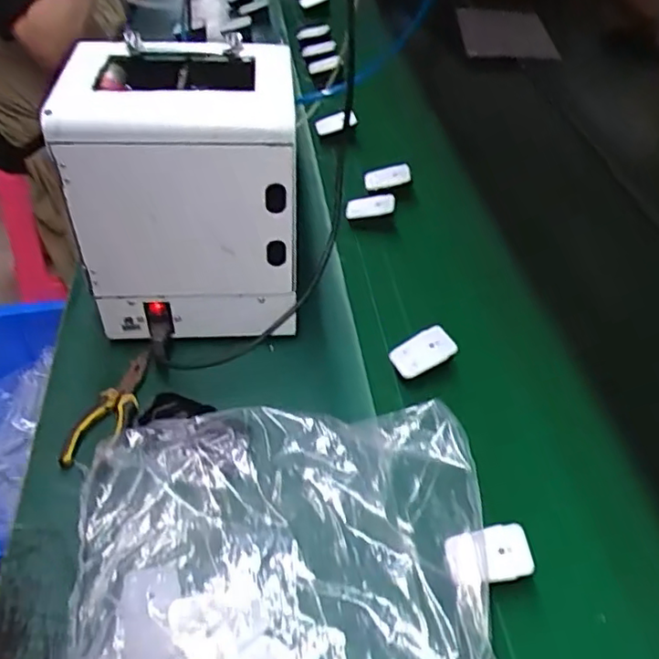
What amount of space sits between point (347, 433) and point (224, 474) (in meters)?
0.120

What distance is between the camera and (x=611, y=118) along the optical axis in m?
1.455

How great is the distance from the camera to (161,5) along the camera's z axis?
1423 millimetres

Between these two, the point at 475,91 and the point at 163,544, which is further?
the point at 475,91

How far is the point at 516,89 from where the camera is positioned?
57.15 inches

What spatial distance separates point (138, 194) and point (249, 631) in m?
0.386

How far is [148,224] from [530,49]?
118.5 centimetres

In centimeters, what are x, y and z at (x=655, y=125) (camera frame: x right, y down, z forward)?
(76.0, -47.5, 143.9)

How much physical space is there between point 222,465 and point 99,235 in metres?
0.256

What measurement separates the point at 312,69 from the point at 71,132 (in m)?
0.789

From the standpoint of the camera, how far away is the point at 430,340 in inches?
26.78

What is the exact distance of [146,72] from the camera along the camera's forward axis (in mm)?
630

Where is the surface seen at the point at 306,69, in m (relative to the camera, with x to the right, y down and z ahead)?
(-0.046, -0.511, 1.215)

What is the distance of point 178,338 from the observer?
27.48 inches

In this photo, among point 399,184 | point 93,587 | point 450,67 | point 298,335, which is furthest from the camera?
point 450,67

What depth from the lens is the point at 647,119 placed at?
1440mm

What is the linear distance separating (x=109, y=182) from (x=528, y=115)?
3.989ft

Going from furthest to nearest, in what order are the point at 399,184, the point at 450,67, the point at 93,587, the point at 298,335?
the point at 450,67
the point at 399,184
the point at 298,335
the point at 93,587

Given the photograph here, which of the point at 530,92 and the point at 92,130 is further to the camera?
the point at 530,92

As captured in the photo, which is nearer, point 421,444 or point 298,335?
point 421,444

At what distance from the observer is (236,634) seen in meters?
0.468

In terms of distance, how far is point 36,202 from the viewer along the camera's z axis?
1.902 ft

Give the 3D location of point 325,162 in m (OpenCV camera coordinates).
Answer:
(-0.007, -0.289, 1.066)
